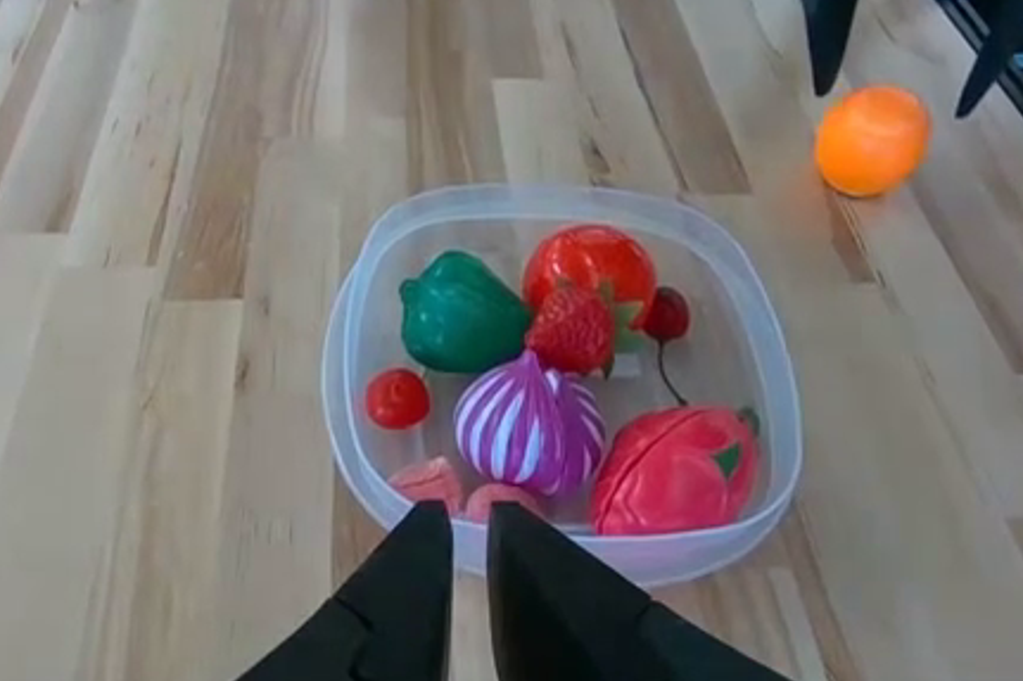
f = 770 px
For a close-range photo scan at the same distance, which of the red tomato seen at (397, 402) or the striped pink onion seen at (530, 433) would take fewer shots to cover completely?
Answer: the red tomato
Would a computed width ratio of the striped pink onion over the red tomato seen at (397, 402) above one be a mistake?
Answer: no
